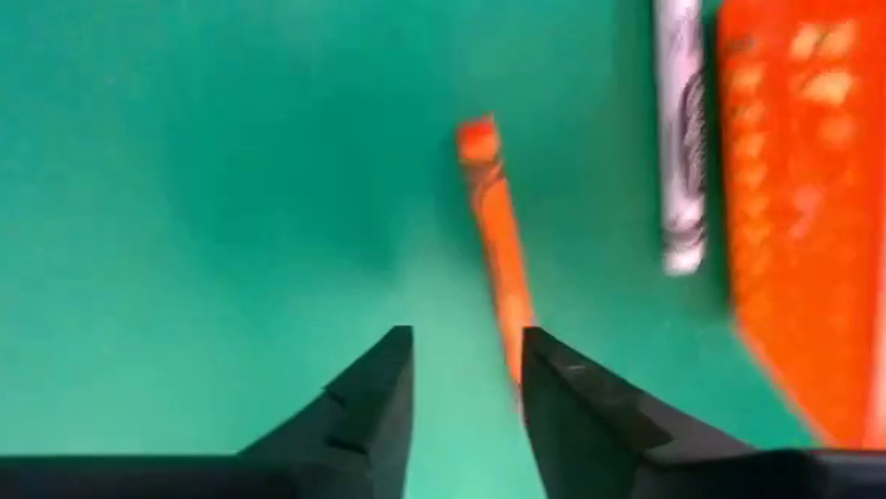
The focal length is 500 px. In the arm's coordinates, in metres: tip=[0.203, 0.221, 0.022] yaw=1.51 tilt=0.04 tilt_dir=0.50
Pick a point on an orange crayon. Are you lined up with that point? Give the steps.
Orange crayon: pixel (494, 228)
Spot straight below the gripper: (467, 303)
Error right in the picture ≈ 0.006 m
Error up in the picture ≈ 0.021 m
Picture right, in the arm's axes = (cos(yaw), sin(yaw)) = (cos(1.51), sin(1.51)) = (0.061, 0.998)
Picture up, in the arm's axes = (-sin(yaw), cos(yaw)) = (-0.998, 0.061)
Move = error right × picture right + error up × picture up = 0.006 × (0.061, 0.998) + 0.021 × (-0.998, 0.061) = (-0.021, 0.007) m
Goal = tip + move = (0.203, 0.221) + (-0.021, 0.007) = (0.182, 0.228) m
Distance to move = √((-0.021)² + 0.007²) = 0.022 m
Lined up (within 0.02 m)? 0.022 ≥ 0.02, so no
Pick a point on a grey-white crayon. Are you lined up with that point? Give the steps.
Grey-white crayon: pixel (681, 137)
Spot straight below the gripper: (467, 303)
Error right in the picture ≈ 0.047 m
Error up in the picture ≈ 0.044 m
Picture right, in the arm's axes = (cos(yaw), sin(yaw)) = (cos(1.51), sin(1.51)) = (0.061, 0.998)
Picture up, in the arm's axes = (-sin(yaw), cos(yaw)) = (-0.998, 0.061)
Move = error right × picture right + error up × picture up = 0.047 × (0.061, 0.998) + 0.044 × (-0.998, 0.061) = (-0.041, 0.050) m
Goal = tip + move = (0.203, 0.221) + (-0.041, 0.050) = (0.162, 0.271) m
Distance to move = √((-0.041)² + 0.050²) = 0.065 m
Lined up (within 0.02 m)? 0.065 ≥ 0.02, so no
